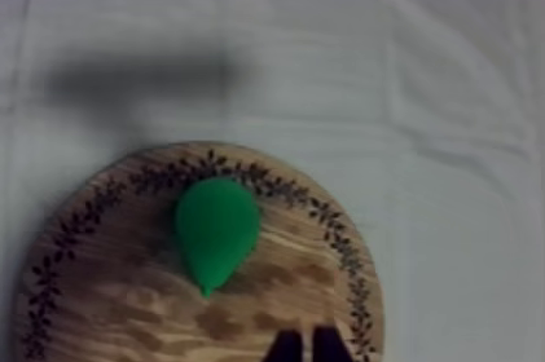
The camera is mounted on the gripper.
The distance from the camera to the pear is thirteen inches.
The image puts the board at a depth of fourteen inches.
